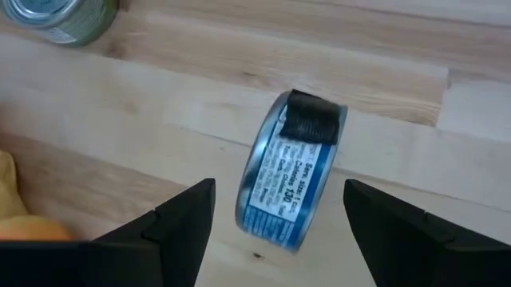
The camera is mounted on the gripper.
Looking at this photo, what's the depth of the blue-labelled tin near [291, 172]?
0.108 meters
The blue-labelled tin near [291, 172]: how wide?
0.033 meters
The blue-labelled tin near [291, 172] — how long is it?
0.072 meters
